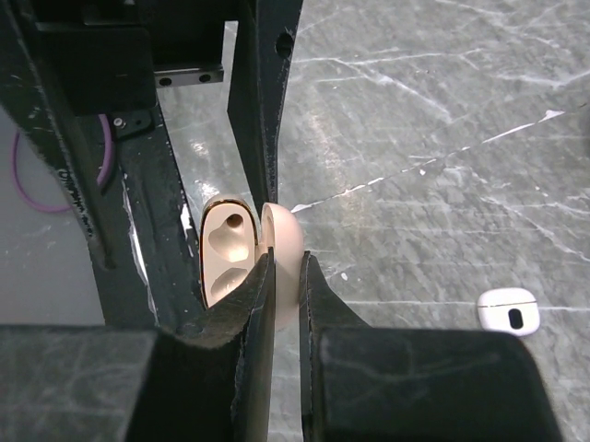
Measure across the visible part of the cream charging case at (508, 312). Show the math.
Physical size ≈ 5.4 cm
Opposite edges: (477, 312), (538, 312)
Size in the image = 538 - 477 = 61 px
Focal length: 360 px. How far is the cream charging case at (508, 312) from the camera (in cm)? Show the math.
Depth = focal length × physical size / size in the image = 360 × 5.4 / 61 = 31.9 cm
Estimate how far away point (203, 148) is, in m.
0.42
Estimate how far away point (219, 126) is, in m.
0.42
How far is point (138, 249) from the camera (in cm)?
39.3
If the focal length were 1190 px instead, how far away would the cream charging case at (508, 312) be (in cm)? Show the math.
Depth = focal length × physical size / size in the image = 1190 × 5.4 / 61 = 105.3 cm
